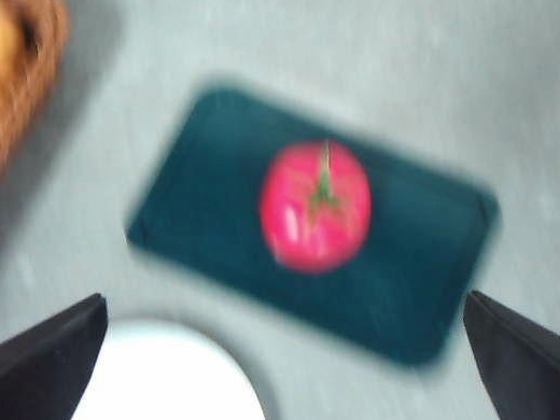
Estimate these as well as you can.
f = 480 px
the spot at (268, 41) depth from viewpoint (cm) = 41
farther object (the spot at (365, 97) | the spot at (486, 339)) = spot at (365, 97)
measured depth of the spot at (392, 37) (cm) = 41
